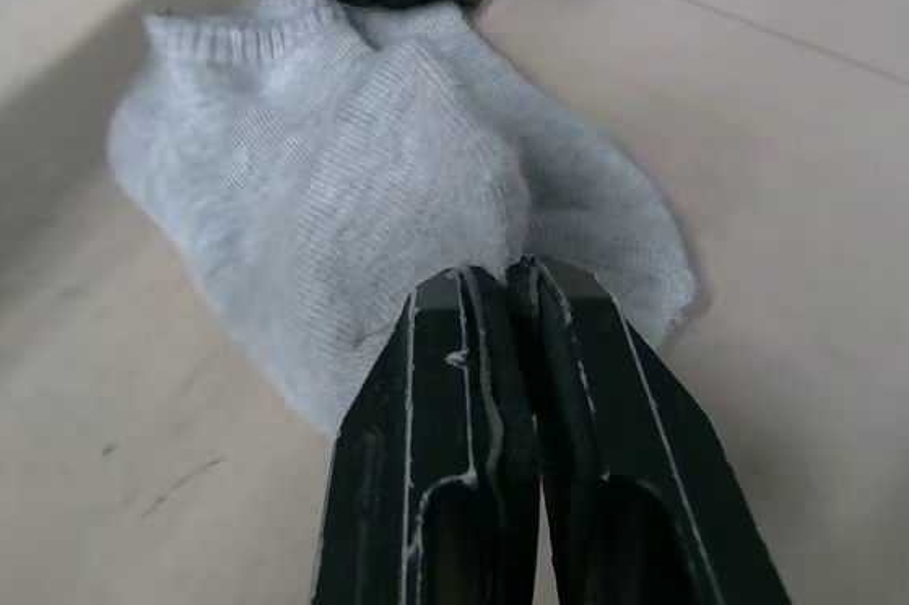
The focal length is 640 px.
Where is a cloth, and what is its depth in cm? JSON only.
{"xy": [327, 156], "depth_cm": 15.2}
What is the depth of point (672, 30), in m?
0.176
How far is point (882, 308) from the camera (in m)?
0.125
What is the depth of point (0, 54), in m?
0.239
